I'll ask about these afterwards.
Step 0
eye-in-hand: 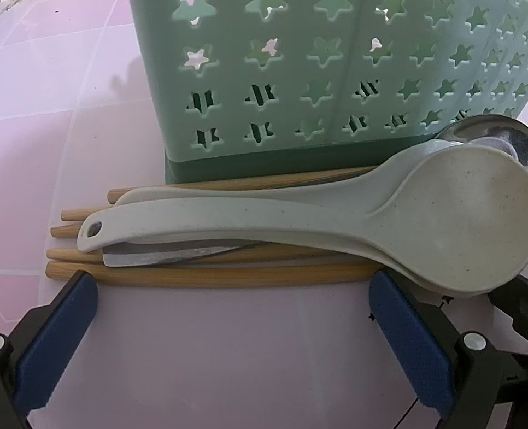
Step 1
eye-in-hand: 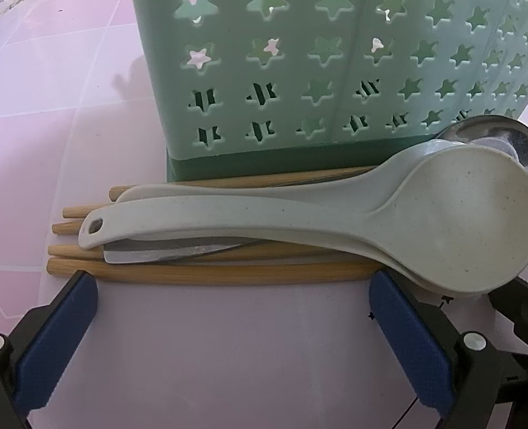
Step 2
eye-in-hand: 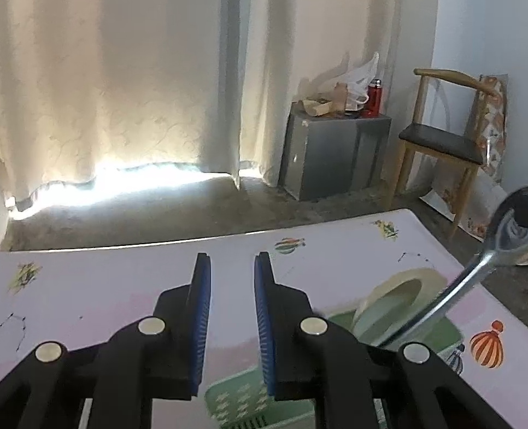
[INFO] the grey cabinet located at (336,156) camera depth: 1.63 meters.
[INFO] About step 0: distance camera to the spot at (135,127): 0.15 meters.
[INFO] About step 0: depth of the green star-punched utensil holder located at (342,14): 0.08 meters.
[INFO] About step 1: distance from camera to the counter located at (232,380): 0.10 meters.
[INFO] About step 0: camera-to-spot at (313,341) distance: 0.11 meters.
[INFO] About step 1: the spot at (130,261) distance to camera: 0.11 meters.
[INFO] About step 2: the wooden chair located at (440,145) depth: 1.32 meters.
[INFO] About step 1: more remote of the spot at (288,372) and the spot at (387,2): The spot at (288,372).
